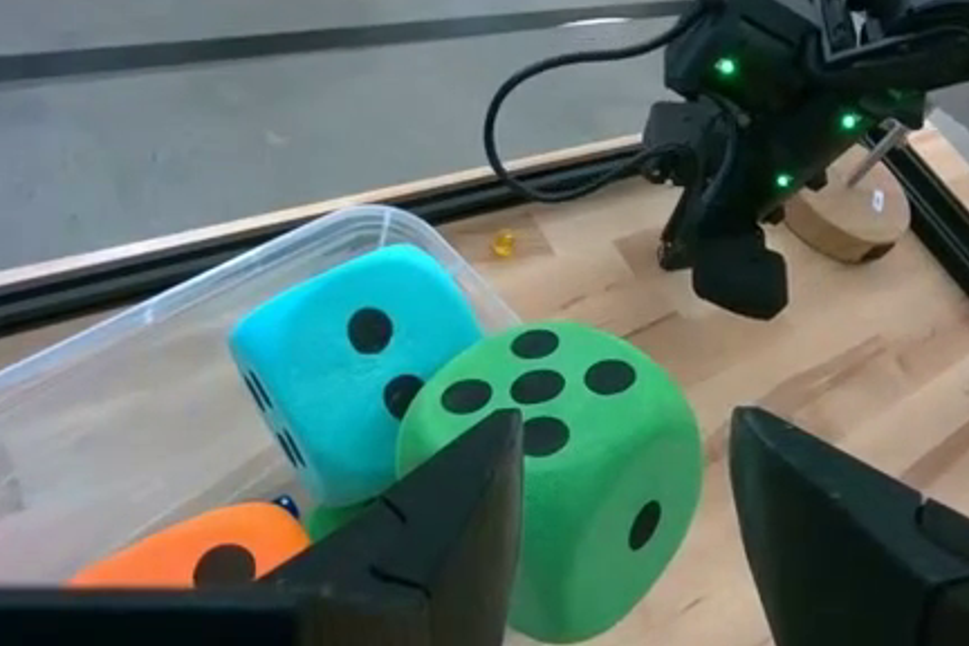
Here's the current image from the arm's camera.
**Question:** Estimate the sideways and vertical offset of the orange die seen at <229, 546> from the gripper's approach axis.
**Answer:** 11.4 centimeters to the left; 8.9 centimeters down

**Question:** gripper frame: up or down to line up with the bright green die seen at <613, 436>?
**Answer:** down

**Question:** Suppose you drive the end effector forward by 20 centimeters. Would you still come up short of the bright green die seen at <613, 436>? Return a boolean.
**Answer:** false

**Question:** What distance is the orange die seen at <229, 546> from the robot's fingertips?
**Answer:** 16.8 centimeters

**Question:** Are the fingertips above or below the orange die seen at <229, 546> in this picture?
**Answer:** above

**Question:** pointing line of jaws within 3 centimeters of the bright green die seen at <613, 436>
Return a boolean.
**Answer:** false

